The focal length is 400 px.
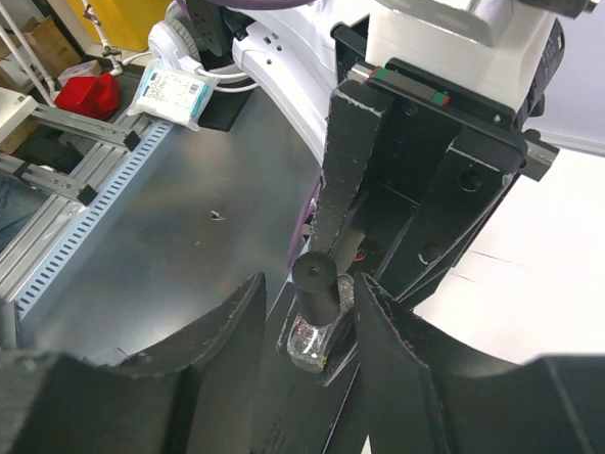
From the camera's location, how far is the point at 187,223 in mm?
609

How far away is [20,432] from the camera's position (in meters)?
0.04

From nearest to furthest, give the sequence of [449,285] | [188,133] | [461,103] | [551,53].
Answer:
[461,103] → [551,53] → [449,285] → [188,133]

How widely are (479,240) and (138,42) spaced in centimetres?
213.6

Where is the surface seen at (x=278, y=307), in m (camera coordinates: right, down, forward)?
(-0.031, 0.103, 0.511)

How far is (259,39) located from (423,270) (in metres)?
0.34

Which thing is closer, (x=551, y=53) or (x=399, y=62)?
(x=399, y=62)

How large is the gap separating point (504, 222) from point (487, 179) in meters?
0.45

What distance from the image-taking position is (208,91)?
2.200 feet

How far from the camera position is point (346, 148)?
15.0 centimetres

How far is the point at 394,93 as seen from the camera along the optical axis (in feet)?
0.46

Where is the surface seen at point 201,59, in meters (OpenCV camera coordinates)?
(-0.172, -0.285, 0.691)

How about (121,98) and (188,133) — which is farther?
(121,98)

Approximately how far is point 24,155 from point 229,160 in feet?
1.35

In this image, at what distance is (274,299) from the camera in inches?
20.45

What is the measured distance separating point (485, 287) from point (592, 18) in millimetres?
356

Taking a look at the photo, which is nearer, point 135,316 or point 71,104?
point 135,316

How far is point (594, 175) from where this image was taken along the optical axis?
53.7 centimetres

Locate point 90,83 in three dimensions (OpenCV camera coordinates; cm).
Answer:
(-105.1, -71.1, 201.0)

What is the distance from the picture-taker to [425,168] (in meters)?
0.15

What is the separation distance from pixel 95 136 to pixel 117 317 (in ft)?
1.18

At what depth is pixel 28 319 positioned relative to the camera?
1.861 feet

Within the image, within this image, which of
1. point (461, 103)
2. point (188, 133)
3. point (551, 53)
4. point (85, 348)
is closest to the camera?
point (461, 103)
